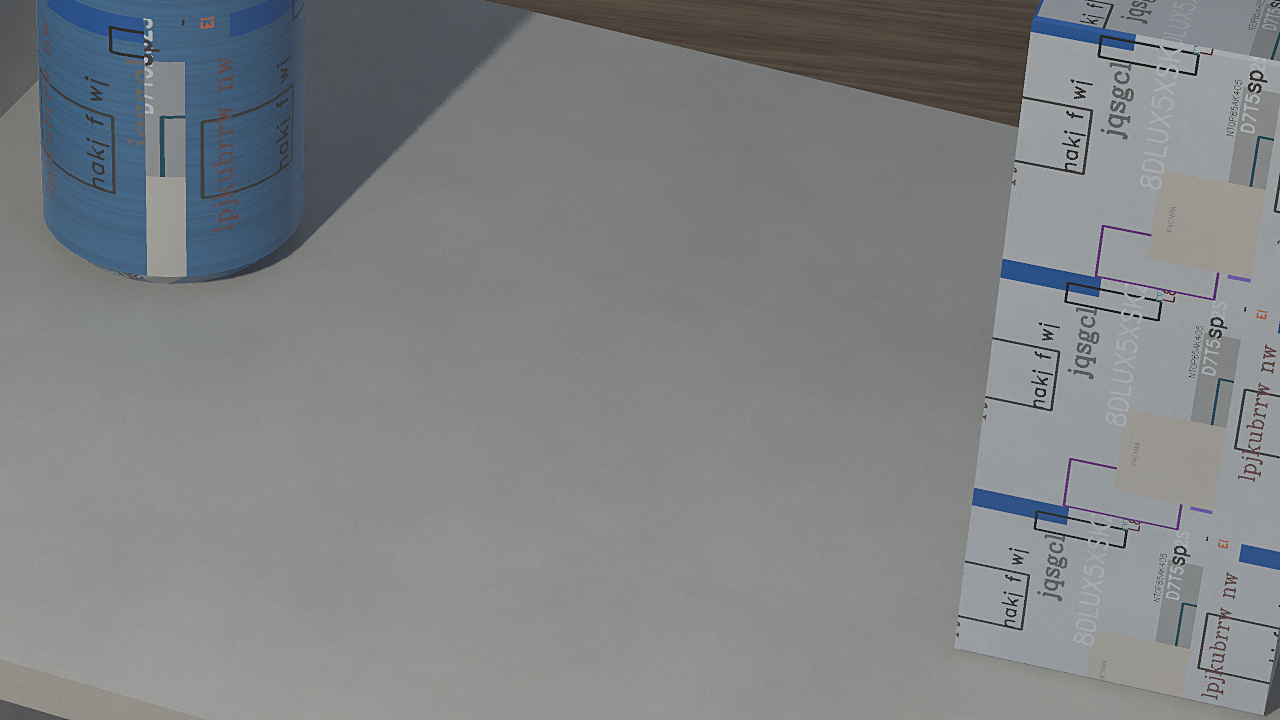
What is the distance between the camera and the spot at pixel 606,634, in inches?
37.0 inches
Which of these two is further from the camera: the spot at pixel 803,356, the spot at pixel 36,713?
the spot at pixel 36,713
how far away is the spot at pixel 215,205 from the camera in this shot
(Unit: inches)
40.5 inches
The spot at pixel 748,55: how much farther than the spot at pixel 169,563, in inches?
89.2 inches
Please compute the straight-line distance between the spot at pixel 36,713 and the spot at pixel 803,356. (Unit: inches)
12.2 inches
Let me check the distance from the spot at pixel 249,301 to the spot at pixel 606,634. (Unit: inches)
6.1 inches
distance from camera to the spot at pixel 249,301, in inches?
41.0 inches
